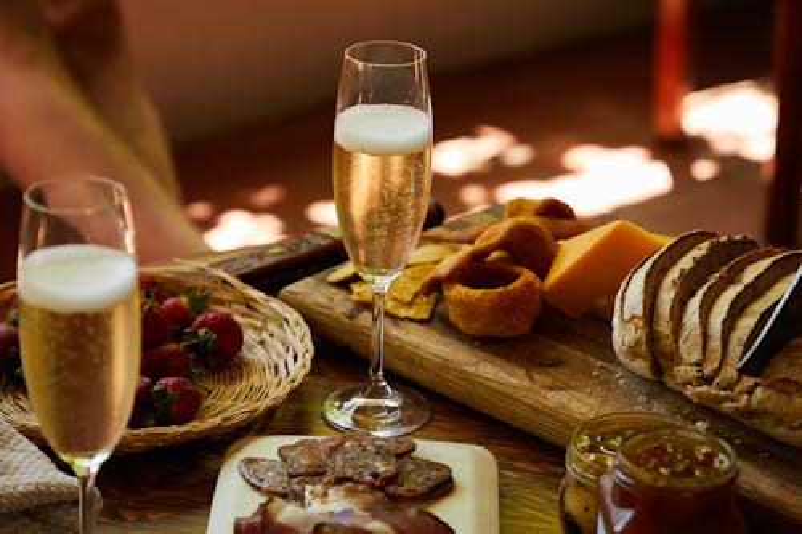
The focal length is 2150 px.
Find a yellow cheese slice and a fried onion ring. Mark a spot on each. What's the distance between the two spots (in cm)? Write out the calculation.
Yellow cheese slice: pixel (595, 265), depth: about 136.7 cm
Fried onion ring: pixel (493, 299), depth: about 132.5 cm
Offset across the image: about 7.0 cm
Depth offset = 136.7 - 132.5 = 4.2 cm
Total distance = sqrt(offset across the image^2 + depth offset^2) = sqrt(7.0^2 + 4.2^2) = 8.2 cm
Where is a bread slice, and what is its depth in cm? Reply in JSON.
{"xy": [644, 303], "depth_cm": 127.6}
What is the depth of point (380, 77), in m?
1.233
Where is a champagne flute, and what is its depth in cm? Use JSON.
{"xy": [380, 207], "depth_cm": 122.6}
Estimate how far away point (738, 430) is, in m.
1.237
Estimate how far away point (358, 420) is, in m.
1.283
